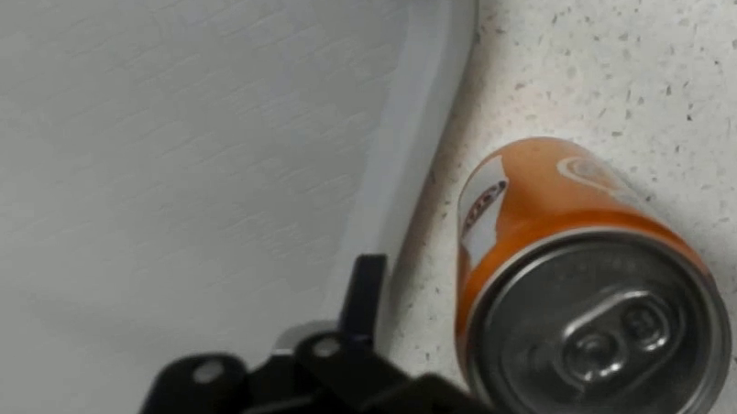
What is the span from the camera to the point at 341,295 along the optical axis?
24.1 cm

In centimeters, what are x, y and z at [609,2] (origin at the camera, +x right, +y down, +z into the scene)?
(7.7, -6.6, 20.8)

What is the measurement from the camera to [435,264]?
0.239m

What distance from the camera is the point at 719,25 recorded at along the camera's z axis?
0.205 metres

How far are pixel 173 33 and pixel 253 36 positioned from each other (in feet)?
0.086

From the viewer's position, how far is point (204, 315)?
254 millimetres

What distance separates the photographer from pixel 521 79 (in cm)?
21.8

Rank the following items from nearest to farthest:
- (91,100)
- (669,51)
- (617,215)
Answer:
1. (617,215)
2. (669,51)
3. (91,100)

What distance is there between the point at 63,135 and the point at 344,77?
99mm

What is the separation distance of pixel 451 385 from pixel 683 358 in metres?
0.063

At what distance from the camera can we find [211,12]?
0.735ft

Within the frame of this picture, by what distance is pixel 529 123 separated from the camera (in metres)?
0.222

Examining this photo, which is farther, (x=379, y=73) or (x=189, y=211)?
(x=189, y=211)

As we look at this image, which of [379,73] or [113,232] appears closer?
[379,73]

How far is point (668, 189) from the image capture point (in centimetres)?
22.1

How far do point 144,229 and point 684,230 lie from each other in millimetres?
190

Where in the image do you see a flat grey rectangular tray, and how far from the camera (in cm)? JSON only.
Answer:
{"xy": [171, 154], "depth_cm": 23.9}

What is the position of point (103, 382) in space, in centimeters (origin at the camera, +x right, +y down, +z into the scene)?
(-9.9, 6.6, 26.6)
